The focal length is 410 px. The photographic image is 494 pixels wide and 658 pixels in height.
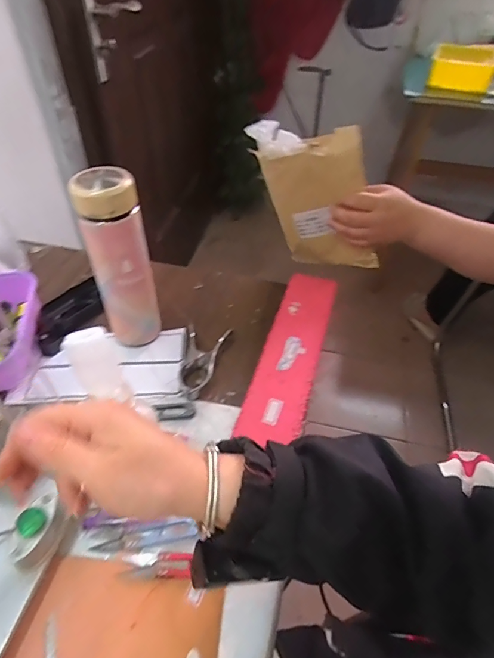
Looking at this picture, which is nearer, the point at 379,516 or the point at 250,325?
the point at 379,516

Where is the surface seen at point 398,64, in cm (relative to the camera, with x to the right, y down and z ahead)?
(50.6, -88.1, 136.6)

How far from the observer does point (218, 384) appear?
1.683ft

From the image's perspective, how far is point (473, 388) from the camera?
1334mm

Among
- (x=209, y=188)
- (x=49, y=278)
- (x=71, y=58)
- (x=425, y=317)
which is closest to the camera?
(x=49, y=278)

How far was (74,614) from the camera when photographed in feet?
1.13

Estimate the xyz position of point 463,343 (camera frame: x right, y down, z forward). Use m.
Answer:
(0.687, 0.046, 1.299)

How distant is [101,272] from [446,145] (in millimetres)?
1327

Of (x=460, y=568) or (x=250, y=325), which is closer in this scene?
(x=460, y=568)

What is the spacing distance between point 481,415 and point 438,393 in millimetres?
144

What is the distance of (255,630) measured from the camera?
13.36 inches

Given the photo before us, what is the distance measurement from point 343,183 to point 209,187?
1.38 meters

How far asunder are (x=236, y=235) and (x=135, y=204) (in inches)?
58.31

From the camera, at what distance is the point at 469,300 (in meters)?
1.22

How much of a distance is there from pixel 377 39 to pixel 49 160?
117.9 centimetres

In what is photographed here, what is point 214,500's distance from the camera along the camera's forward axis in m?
0.26

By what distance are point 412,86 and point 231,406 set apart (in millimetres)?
1118

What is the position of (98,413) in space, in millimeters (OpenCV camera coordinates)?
(-94, 54, 259)

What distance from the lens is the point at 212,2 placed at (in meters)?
1.46

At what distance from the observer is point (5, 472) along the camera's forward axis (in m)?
0.25

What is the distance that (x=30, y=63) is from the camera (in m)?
0.76

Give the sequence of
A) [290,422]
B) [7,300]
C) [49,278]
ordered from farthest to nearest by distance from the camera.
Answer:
1. [49,278]
2. [7,300]
3. [290,422]

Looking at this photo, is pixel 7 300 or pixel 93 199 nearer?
pixel 93 199
